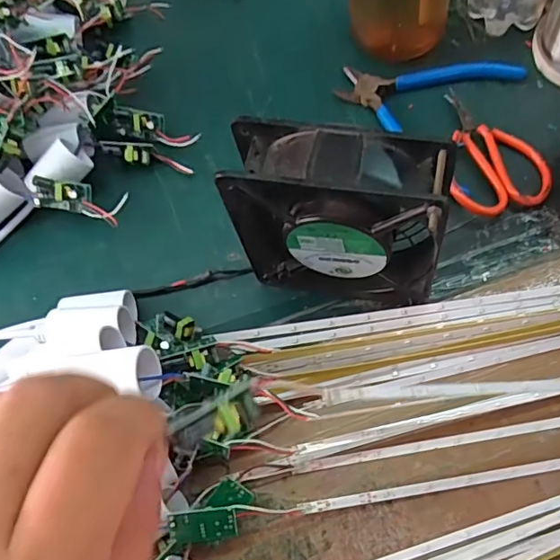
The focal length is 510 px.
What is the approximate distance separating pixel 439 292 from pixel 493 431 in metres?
0.103

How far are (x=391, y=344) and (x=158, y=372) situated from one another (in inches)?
5.58

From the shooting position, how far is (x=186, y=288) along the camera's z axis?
1.253 ft

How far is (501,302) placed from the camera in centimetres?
33.0

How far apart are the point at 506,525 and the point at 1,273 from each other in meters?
0.394

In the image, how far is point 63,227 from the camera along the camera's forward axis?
424 millimetres

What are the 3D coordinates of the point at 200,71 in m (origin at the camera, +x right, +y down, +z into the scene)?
(-0.065, -0.173, 0.473)

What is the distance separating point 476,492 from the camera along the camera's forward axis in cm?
28.2

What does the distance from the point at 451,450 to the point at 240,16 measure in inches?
16.18

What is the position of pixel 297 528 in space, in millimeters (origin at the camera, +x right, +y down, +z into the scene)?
(10, 148, 291)

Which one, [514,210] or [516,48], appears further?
[516,48]

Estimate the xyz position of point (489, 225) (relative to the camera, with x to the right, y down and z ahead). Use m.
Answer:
(0.154, -0.040, 0.370)

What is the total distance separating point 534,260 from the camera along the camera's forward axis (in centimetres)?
35.1

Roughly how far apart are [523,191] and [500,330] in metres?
0.126

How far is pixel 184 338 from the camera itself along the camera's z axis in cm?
35.0

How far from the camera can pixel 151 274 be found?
0.395 meters

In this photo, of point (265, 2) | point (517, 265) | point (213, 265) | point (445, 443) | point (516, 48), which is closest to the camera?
point (445, 443)

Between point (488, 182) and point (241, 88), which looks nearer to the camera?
point (488, 182)

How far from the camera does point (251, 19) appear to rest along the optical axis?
1.613 ft

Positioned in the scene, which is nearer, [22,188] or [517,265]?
[517,265]

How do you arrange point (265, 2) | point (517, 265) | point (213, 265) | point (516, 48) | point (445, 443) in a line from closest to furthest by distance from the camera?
point (445, 443) < point (517, 265) < point (213, 265) < point (516, 48) < point (265, 2)

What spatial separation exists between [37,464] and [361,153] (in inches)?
7.80

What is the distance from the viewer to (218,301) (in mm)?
377
